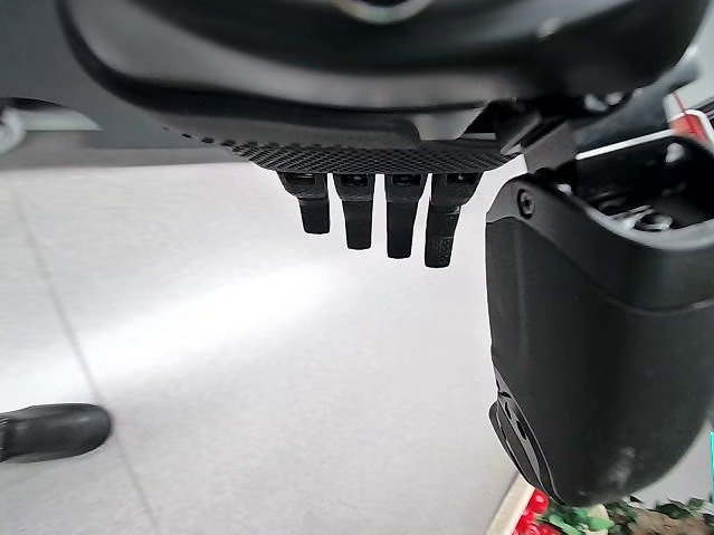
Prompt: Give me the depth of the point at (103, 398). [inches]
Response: Its depth is about 19.4 in.

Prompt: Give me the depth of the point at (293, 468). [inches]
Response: Its depth is about 23.6 in.

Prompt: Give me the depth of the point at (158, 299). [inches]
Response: Its depth is about 22.5 in.

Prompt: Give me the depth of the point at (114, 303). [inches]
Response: Its depth is about 21.1 in.

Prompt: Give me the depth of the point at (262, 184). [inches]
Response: Its depth is about 29.8 in.

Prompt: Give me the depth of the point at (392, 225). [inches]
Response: Its depth is about 6.0 in.

